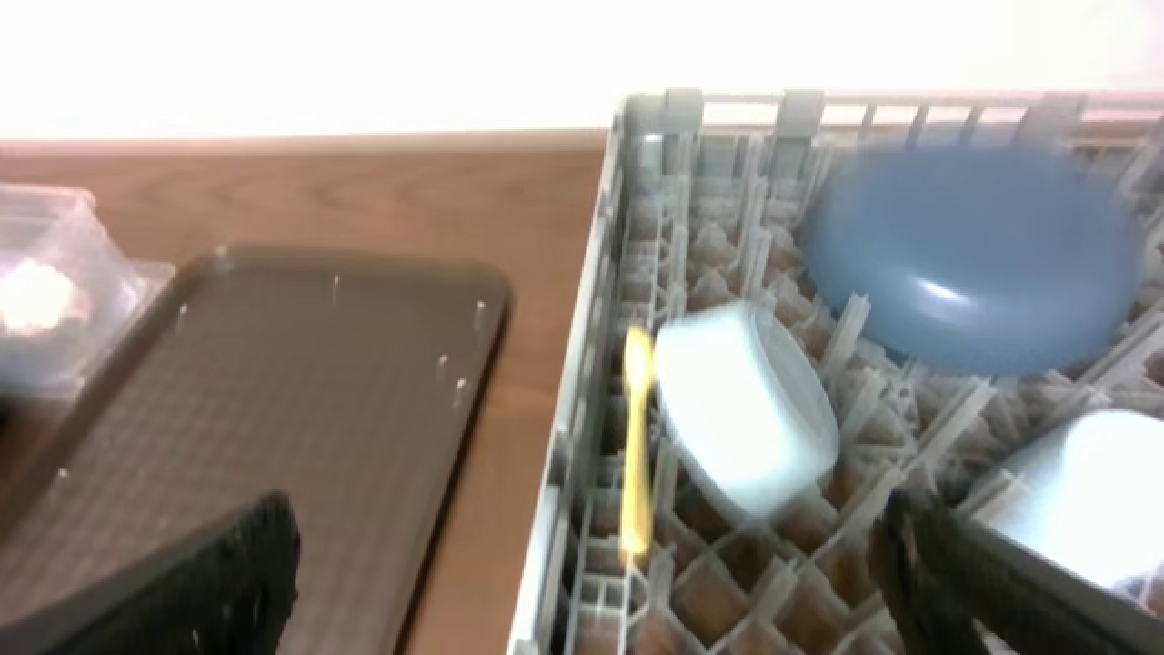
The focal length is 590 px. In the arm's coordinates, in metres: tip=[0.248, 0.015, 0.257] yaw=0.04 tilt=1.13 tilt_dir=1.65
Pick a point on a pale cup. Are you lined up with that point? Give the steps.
Pale cup: pixel (1092, 492)
Going straight down, the gripper lands: below the image
Offset right in the image: about 0.207 m
Offset up in the image: about 0.075 m
Image right, in the arm's axes = (cos(yaw), sin(yaw)) = (cos(0.04), sin(0.04)) = (0.999, 0.040)
Image up, in the arm's axes = (-sin(yaw), cos(yaw)) = (-0.040, 0.999)
Move = offset right * image right + offset up * image up = 0.207 * (0.999, 0.040) + 0.075 * (-0.040, 0.999) = (0.204, 0.083) m
Goal = tip + move = (0.248, 0.015) + (0.204, 0.083) = (0.452, 0.098) m
Distance to move = sqrt(0.204^2 + 0.083^2) = 0.220 m
Lined up (within 0.02 m)? 0.220 >= 0.02, so no
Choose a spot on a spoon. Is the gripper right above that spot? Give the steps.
Spoon: pixel (633, 453)
Going straight down, the gripper lands: below the image
Offset right in the image: about 0.013 m
Offset up in the image: about 0.139 m
Image right, in the arm's axes = (cos(yaw), sin(yaw)) = (cos(0.04), sin(0.04)) = (0.999, 0.040)
Image up, in the arm's axes = (-sin(yaw), cos(yaw)) = (-0.040, 0.999)
Move = offset right * image right + offset up * image up = 0.013 * (0.999, 0.040) + 0.139 * (-0.040, 0.999) = (0.007, 0.139) m
Goal = tip + move = (0.248, 0.015) + (0.007, 0.139) = (0.255, 0.154) m
Distance to move = sqrt(0.007^2 + 0.139^2) = 0.139 m
Lined up (within 0.02 m)? 0.139 >= 0.02, so no
